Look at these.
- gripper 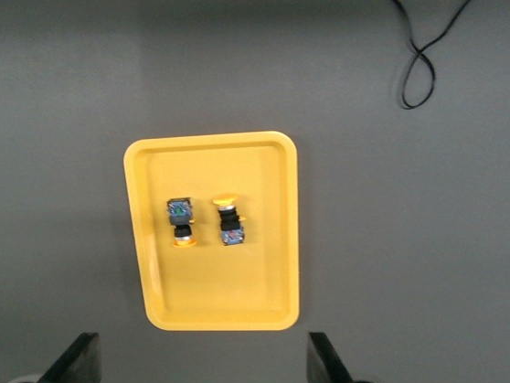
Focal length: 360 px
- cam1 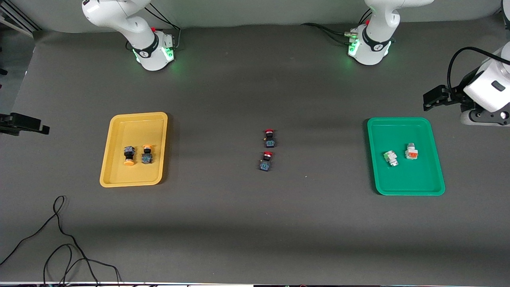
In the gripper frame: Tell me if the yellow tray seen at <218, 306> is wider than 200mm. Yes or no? yes
